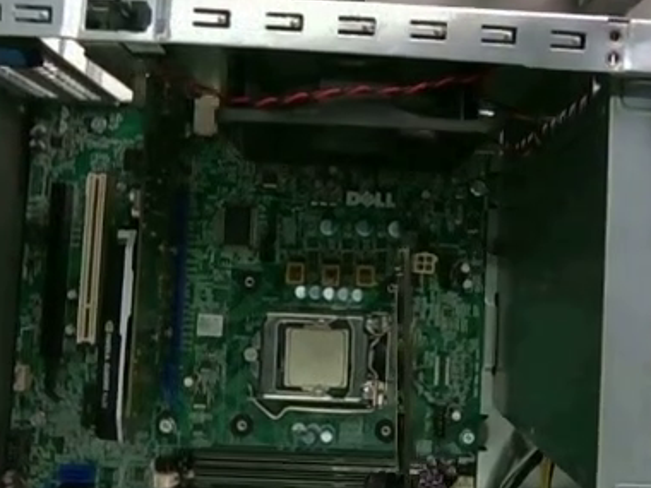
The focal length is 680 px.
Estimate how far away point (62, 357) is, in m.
0.351
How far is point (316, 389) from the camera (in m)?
0.351
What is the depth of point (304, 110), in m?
0.219
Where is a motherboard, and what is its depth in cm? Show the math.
Pixel: (233, 319)
Opposite edges: (17, 329), (480, 369)
Size in pixels = sqrt((480 - 17)**2 + (369 - 329)**2) = 465 px
Real size ~ 24.4 cm
Depth = focal length * real size / size in pixels = 680 * 24.4 / 465 = 35.7 cm
